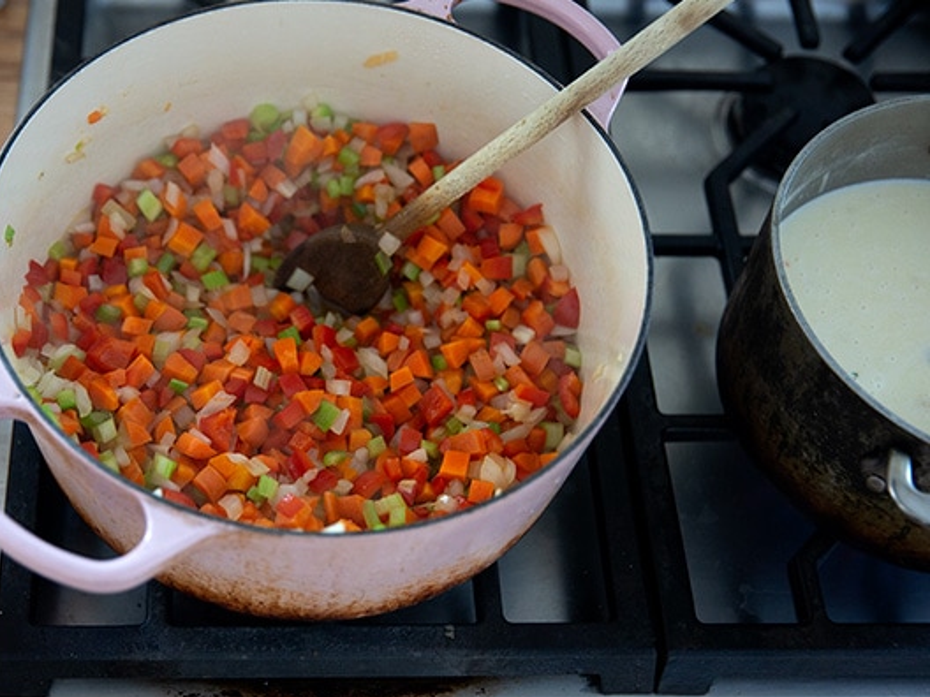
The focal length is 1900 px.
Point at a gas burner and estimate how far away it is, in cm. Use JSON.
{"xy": [800, 99], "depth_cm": 104.3}
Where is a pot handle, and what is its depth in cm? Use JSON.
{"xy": [11, 532], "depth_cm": 75.6}
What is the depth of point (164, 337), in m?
0.949
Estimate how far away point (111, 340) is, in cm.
93.8
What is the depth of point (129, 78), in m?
0.939
